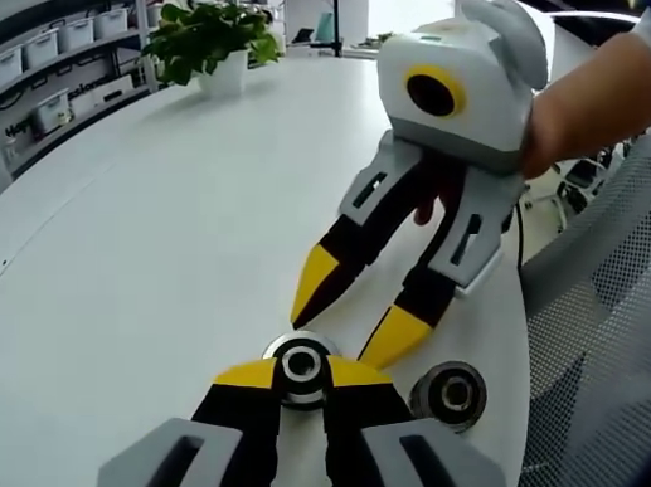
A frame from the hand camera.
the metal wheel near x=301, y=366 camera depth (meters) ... 0.13
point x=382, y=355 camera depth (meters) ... 0.11
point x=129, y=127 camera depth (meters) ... 0.49
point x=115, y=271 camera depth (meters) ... 0.18
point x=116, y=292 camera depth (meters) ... 0.17
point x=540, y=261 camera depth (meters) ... 0.18
